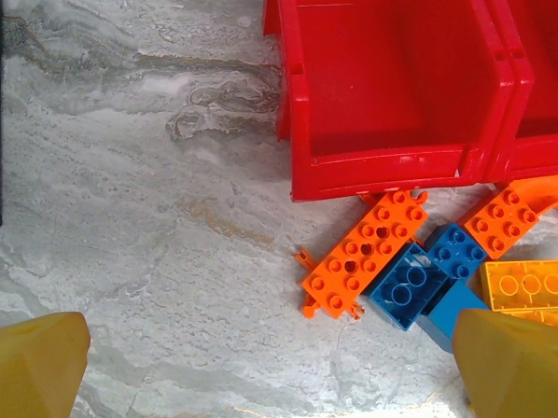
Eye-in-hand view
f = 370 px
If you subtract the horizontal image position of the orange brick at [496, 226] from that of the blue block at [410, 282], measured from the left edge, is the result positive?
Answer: No.
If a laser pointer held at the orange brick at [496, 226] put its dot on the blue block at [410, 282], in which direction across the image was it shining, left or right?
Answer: Left.
